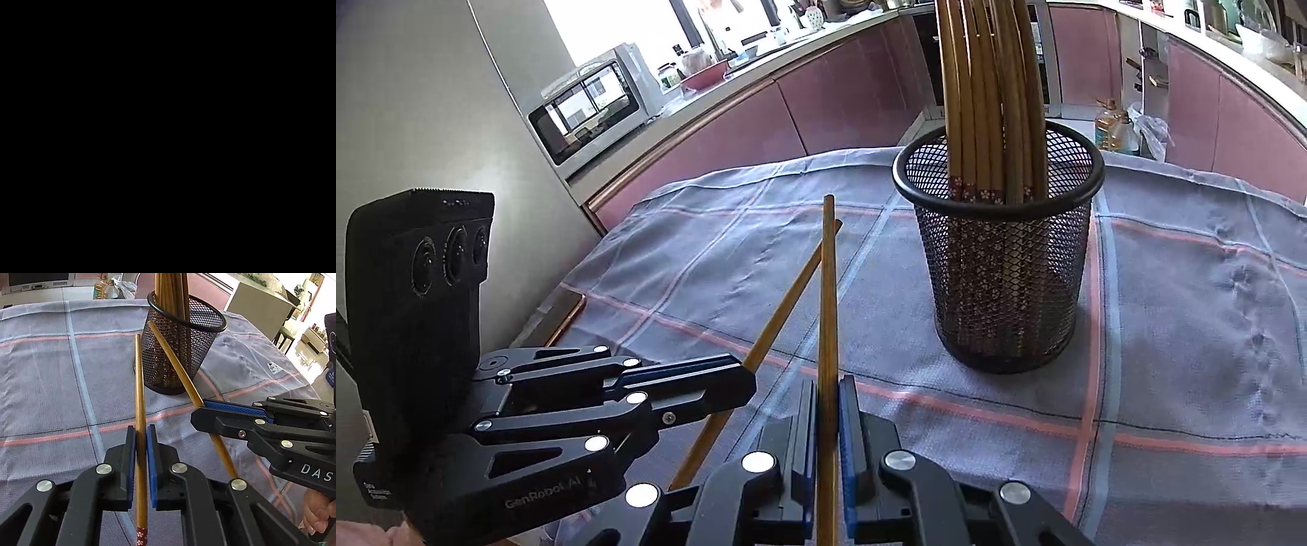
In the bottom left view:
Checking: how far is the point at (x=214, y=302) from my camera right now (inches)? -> 27.6 inches
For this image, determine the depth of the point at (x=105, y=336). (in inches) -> 10.1 inches
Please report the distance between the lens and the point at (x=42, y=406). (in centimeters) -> 16.4 centimeters
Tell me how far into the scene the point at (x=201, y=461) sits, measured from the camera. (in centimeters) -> 19.2 centimeters
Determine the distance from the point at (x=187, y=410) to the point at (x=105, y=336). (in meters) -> 0.160 meters
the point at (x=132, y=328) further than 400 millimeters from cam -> No
